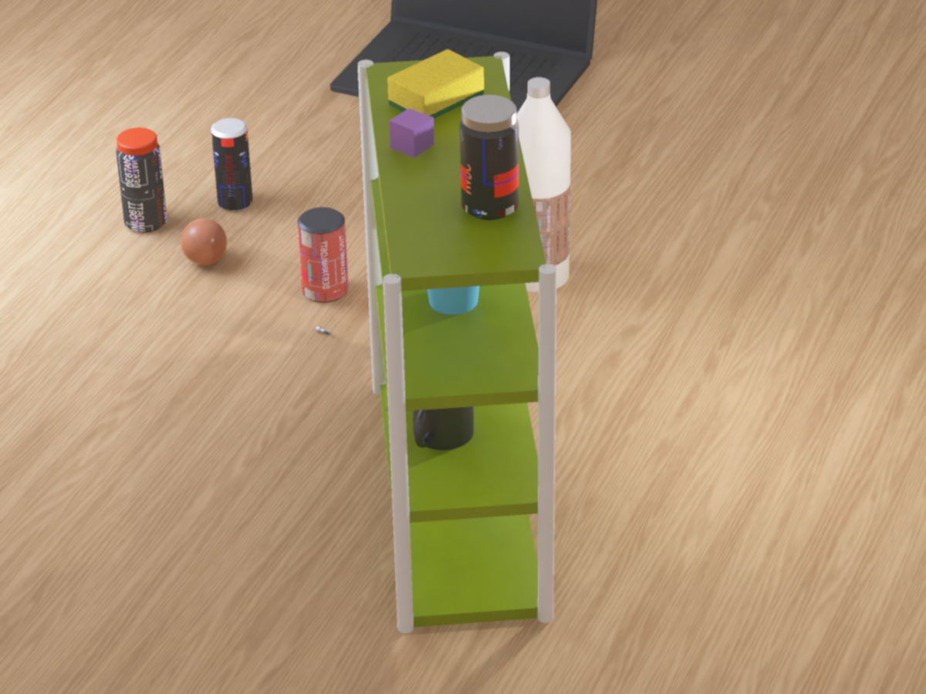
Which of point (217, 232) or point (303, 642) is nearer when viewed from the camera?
point (303, 642)

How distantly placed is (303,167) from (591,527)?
0.945 meters

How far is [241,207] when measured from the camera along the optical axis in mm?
3587

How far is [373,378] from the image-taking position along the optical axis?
3.208 m

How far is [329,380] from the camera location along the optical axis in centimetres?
324.9

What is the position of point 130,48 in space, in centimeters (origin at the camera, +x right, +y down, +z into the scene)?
(-55.0, -49.4, 400.7)

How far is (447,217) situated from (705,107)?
125.4cm

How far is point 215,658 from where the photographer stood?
2.812 meters

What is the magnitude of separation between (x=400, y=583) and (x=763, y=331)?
2.541 feet

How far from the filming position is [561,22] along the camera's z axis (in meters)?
3.925

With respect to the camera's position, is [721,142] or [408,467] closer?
[408,467]

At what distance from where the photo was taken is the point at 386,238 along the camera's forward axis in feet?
8.609

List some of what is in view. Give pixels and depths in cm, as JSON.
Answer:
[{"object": "jar", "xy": [140, 180], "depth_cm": 349.1}, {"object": "ball", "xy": [204, 241], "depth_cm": 343.4}]

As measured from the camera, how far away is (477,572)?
2903mm

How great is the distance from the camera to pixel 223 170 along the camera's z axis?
139.74 inches

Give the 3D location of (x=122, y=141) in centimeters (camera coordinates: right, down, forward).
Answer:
(-48.8, -29.5, 347.6)

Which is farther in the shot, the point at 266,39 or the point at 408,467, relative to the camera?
the point at 266,39

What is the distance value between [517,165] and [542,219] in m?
0.715
